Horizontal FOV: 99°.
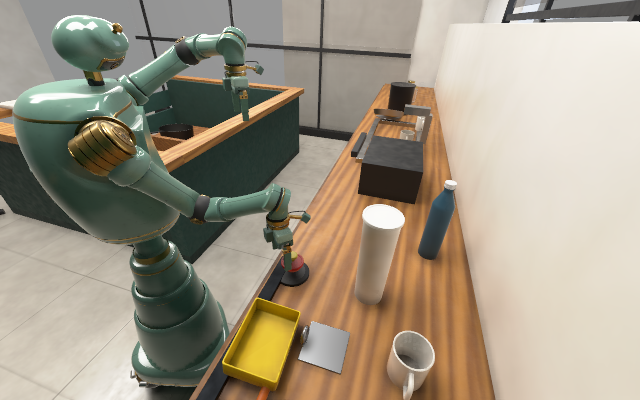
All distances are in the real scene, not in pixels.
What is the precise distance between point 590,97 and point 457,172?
0.929m

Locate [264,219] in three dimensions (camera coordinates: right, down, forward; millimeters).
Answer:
(-537, 189, 2668)

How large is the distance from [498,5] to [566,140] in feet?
10.270

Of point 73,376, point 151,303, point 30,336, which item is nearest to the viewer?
point 151,303

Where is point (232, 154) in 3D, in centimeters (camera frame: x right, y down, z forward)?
(-76.0, -39.5, 239.4)

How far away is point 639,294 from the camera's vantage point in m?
0.341

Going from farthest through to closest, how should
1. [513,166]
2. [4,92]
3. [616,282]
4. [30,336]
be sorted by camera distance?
[4,92] → [30,336] → [513,166] → [616,282]

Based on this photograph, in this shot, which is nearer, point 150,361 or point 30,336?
point 150,361

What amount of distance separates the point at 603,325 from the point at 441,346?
1.331ft

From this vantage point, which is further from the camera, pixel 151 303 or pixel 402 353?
pixel 151 303

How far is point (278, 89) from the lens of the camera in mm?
3571

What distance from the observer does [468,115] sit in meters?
1.415

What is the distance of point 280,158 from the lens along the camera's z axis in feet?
11.218

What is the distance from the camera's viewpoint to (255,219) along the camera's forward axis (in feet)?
8.738

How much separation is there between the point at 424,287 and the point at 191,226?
174.8 centimetres

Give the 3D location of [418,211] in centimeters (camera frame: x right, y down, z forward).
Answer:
(44.3, 5.2, 123.9)

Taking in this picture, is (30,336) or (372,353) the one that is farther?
(30,336)

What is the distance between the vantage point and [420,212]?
1233 mm

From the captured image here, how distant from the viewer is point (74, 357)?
1.548 metres

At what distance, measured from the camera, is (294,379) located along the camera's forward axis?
644 millimetres

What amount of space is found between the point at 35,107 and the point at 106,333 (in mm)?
1585

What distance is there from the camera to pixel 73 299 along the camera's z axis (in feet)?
6.095

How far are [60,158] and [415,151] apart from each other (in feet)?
4.346
